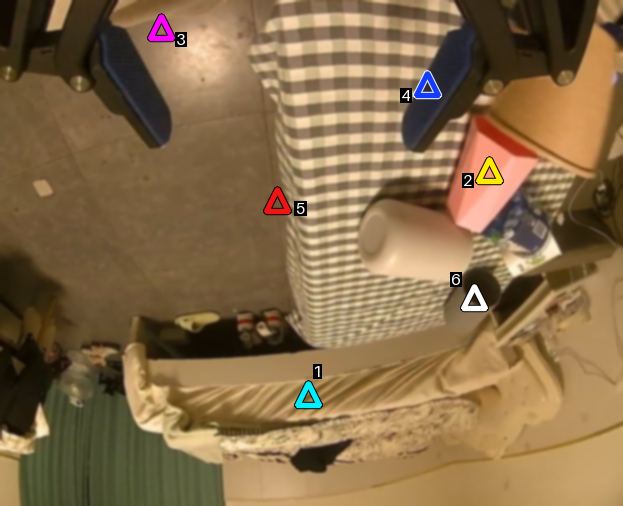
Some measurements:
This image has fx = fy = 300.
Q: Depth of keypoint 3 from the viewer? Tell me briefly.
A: It's about 17.8 inches away.
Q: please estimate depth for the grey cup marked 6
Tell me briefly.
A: Around 15.9 inches.
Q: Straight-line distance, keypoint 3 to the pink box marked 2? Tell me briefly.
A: Around 27.2 inches.
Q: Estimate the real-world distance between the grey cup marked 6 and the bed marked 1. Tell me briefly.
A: About 38.1 inches apart.
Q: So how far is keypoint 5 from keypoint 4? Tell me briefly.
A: Looks like 33.5 inches.
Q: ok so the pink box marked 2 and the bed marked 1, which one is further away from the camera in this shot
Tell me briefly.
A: That would be the bed.
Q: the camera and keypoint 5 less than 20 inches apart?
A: nope
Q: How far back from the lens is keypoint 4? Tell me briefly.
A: Somewhere near 3.3 inches.
